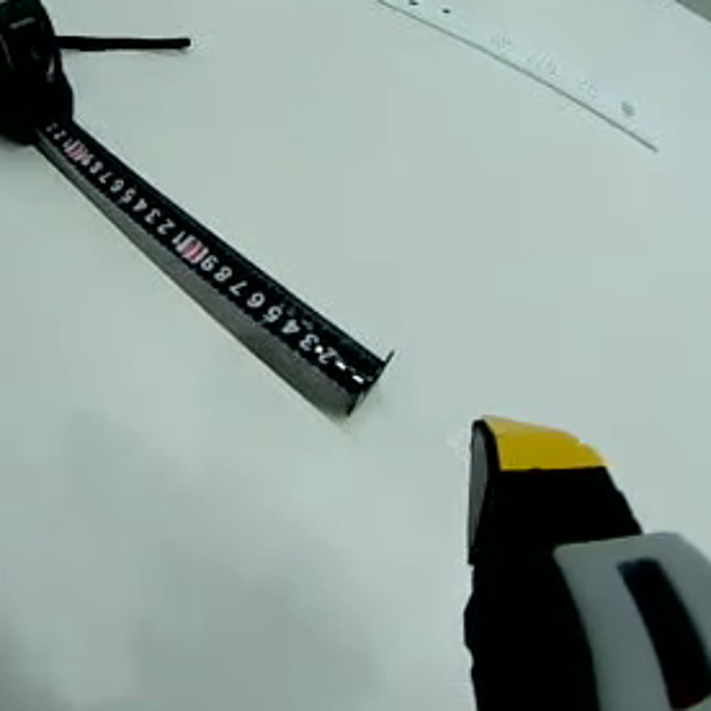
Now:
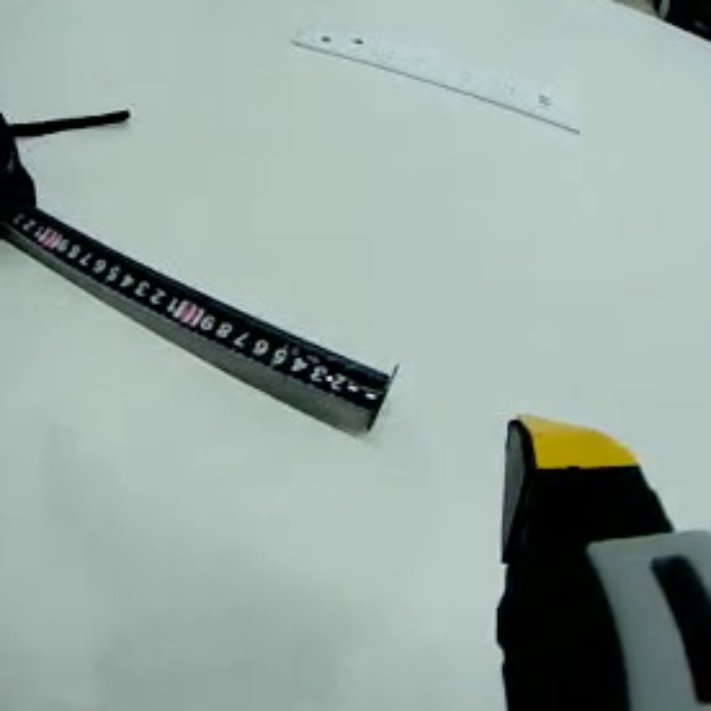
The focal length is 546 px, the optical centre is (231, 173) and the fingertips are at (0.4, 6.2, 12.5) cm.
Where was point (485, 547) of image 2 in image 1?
[453, 546]
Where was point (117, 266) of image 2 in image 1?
[133, 189]
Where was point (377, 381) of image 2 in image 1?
[369, 364]
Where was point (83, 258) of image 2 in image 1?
[103, 176]
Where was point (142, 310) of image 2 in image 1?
[147, 238]
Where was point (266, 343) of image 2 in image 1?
[263, 297]
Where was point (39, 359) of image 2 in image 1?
[39, 273]
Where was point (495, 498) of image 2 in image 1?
[461, 497]
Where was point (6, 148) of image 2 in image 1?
[50, 55]
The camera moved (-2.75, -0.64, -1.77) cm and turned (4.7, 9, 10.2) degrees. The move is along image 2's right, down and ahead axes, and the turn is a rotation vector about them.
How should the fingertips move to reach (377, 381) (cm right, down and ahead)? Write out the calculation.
Match in image 1: (369, 364)
Lens distortion: significant, but it mostly cancels in the depth
Without the rotation = (369, 364) rotated by (-4.7, -9, -10.2) degrees = (319, 388)
Disparity in x = 319 - 377 = -58 px
Pixels from centre = 319 - 231 = 88 px
Depth = (focal length * move right - pixels from centre * move ahead) / disparity = (546 * (-2.75) - 88 * (-1.77)) / (-58) = (-1501.5 - (-155.76)) / (-58) = -1345.74 / (-58) = 23.2 cm
Right of the camera ~ 6.7 cm
Down from the camera ~ 9.6 cm
Offset = (right, down, depth) - fingertips = (6.7, 9.6, 23.2) - (0.4, 6.2, 12.5) = (6.3, 3.4, 10.7) cm
Would the fingertips close on that exact spot? no
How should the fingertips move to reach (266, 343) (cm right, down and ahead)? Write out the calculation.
Match in image 1: (263, 297)
Lens distortion: small
Without the rotation = (263, 297) rotated by (-4.7, -9, -10.2) degrees = (203, 345)
Disparity in x = 203 - 266 = -63 px
Pixels from centre = 203 - 231 = -28 px
Depth = (focal length * move right - pixels from centre * move ahead) / disparity = (546 * (-2.75) - (-28) * (-1.77)) / (-63) = (-1501.5 - 49.56) / (-63) = -1551.06 / (-63) = 24.6 cm
Right of the camera ~ 1.6 cm
Down from the camera ~ 8.0 cm
Offset = (right, down, depth) - fingertips = (1.6, 8.0, 24.6) - (0.4, 6.2, 12.5) = (1.2, 1.8, 12.1) cm
Would the fingertips close on that exact spot? no
